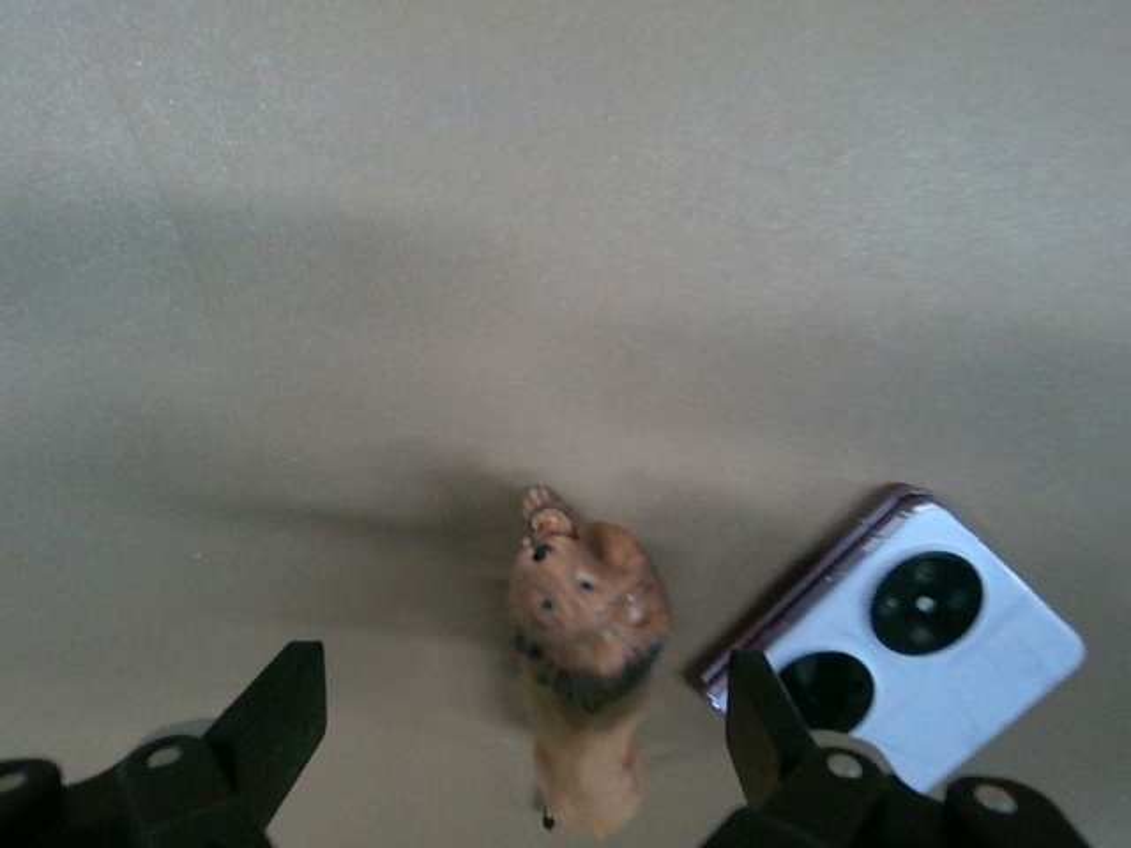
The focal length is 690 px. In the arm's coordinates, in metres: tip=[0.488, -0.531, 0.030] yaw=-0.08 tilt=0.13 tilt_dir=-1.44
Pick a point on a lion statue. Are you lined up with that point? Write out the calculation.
Lion statue: at (584, 658)
Spot straight below the gripper: (528, 690)
Gap right in the image ≈ 0.014 m
Gap up in the image ≈ 0.012 m
Image right, in the arm's axes = (cos(yaw), sin(yaw)) = (cos(-0.08), sin(-0.08)) = (0.997, -0.080)
Image up, in the arm's axes = (-sin(yaw), cos(yaw)) = (0.080, 0.997)
Move = gap right * image right + gap up * image up = 0.014 * (0.997, -0.080) + 0.012 * (0.080, 0.997) = (0.015, 0.011) m
New position = tip + move = (0.488, -0.531) + (0.015, 0.011) = (0.503, -0.520) m
Distance to move = sqrt(0.015^2 + 0.011^2) = 0.019 m
Lined up (within 0.02 m)? 0.019 < 0.02, so yes
